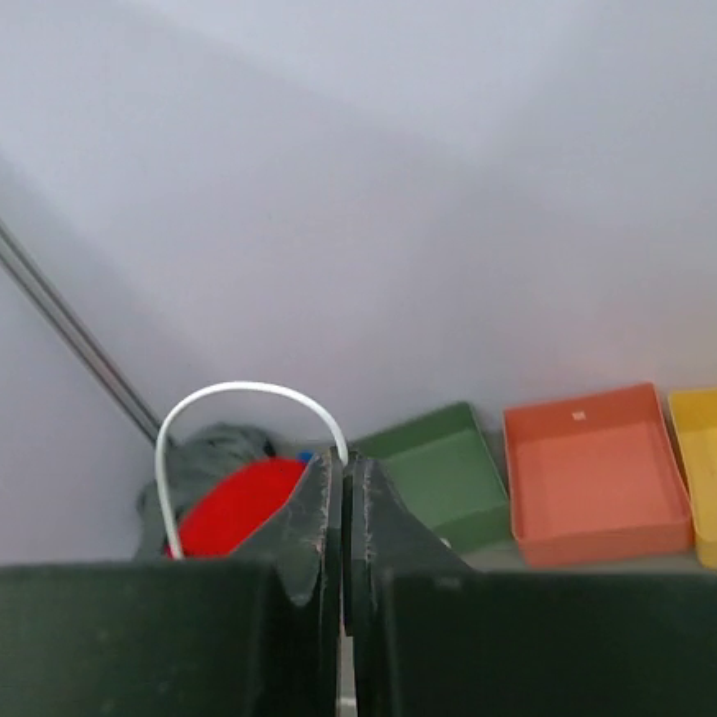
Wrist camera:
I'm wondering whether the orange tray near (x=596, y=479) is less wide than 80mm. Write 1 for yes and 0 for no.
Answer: 0
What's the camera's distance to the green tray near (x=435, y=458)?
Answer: 890mm
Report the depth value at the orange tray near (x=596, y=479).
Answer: 775mm
